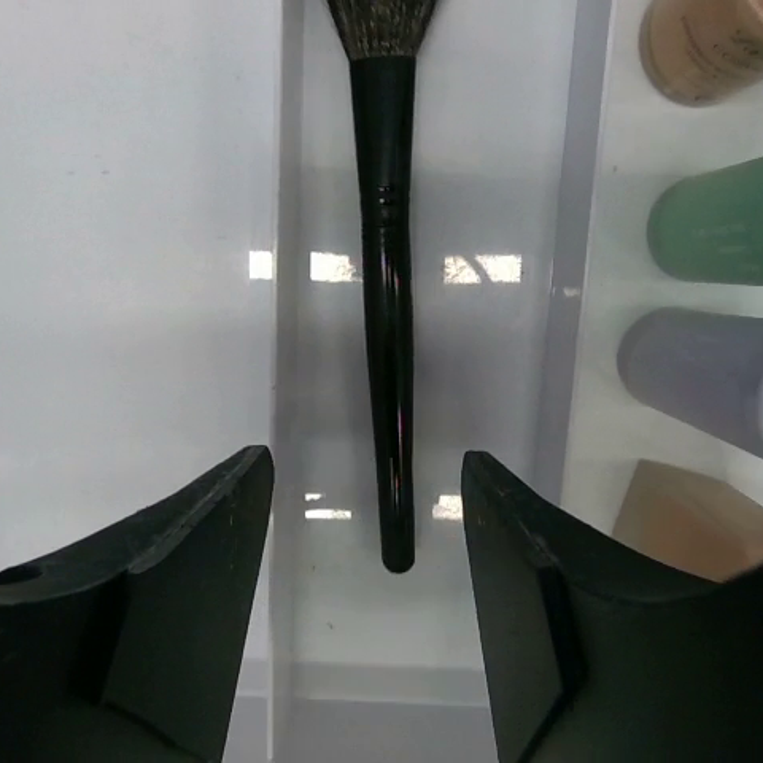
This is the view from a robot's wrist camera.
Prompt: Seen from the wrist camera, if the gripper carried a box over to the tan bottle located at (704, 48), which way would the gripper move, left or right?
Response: right

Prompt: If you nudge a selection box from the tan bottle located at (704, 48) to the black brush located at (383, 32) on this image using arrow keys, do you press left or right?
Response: left

